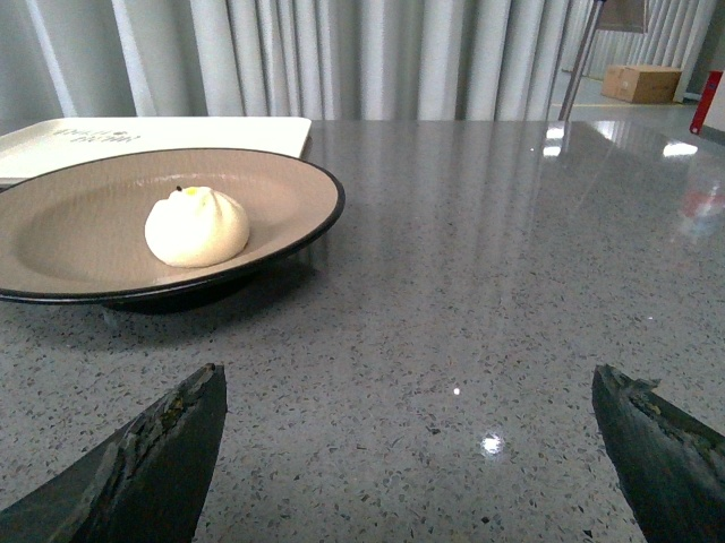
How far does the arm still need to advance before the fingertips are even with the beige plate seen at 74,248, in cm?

17.8 cm

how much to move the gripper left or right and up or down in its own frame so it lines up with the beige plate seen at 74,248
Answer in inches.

7.5 in left / 2.2 in down

